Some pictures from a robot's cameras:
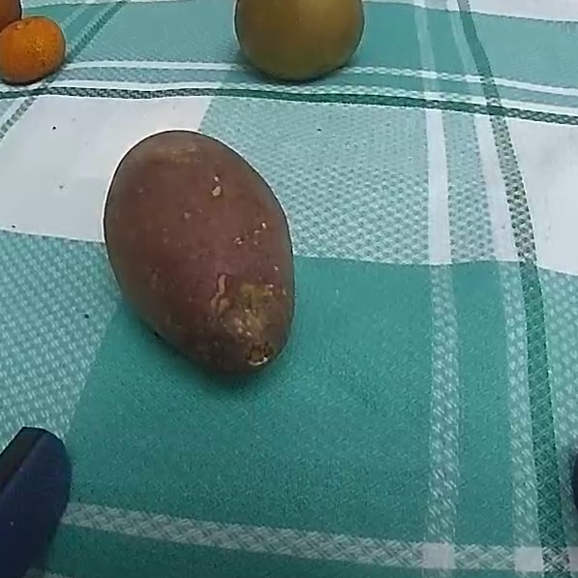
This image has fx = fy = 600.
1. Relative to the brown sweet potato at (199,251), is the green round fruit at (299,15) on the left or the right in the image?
right
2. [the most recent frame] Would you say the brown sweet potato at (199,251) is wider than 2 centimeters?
yep
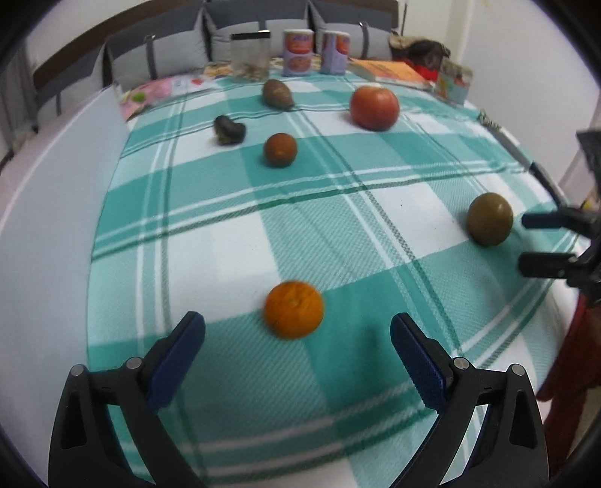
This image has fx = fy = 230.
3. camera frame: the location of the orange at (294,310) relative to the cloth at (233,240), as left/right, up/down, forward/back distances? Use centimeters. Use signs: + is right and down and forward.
(4.4, 3.6, -5.0)
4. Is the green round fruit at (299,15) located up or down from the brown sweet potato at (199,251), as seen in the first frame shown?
up
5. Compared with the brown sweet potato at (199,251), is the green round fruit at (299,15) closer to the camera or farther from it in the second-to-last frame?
farther
